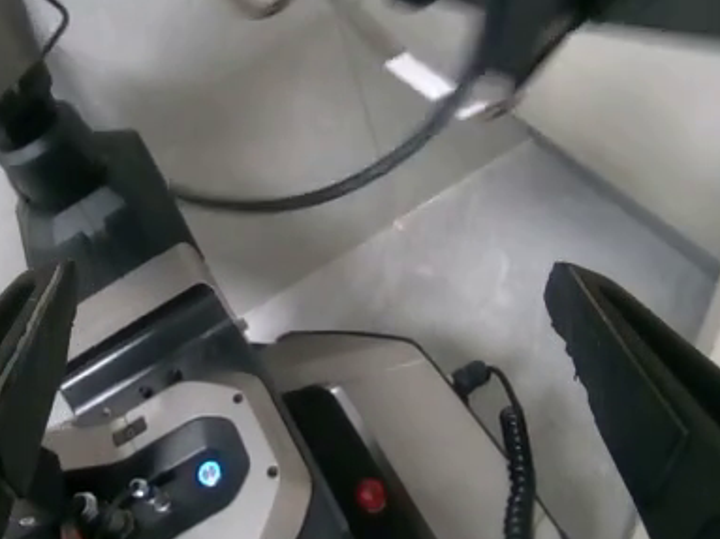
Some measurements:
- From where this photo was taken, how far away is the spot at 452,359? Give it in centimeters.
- Looking through the camera, the spot at 452,359 is about 82.5 centimeters away.
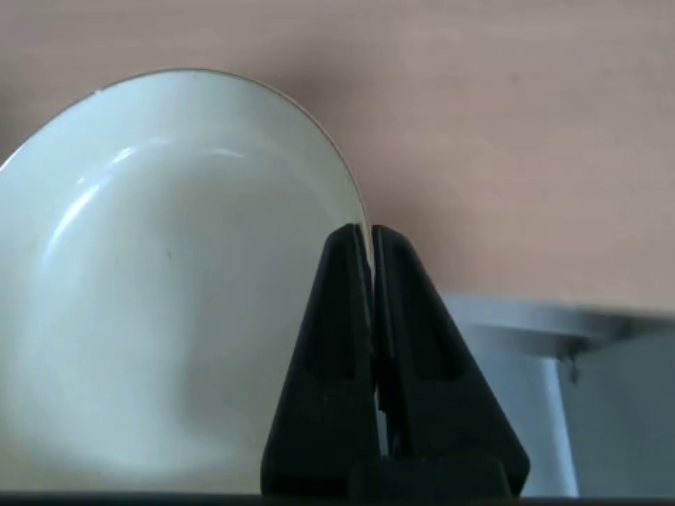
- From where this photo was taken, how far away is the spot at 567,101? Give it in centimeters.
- Looking through the camera, the spot at 567,101 is about 23.5 centimeters away.
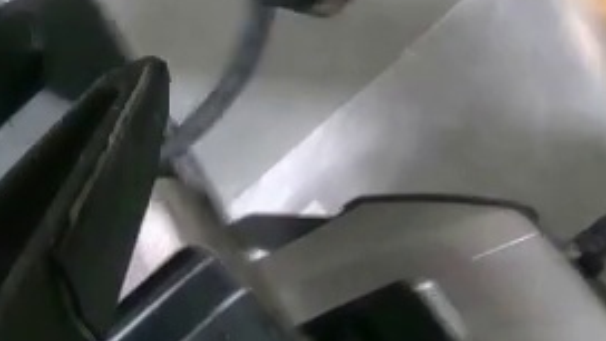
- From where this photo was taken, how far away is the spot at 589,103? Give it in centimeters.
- Looking through the camera, the spot at 589,103 is about 76.3 centimeters away.
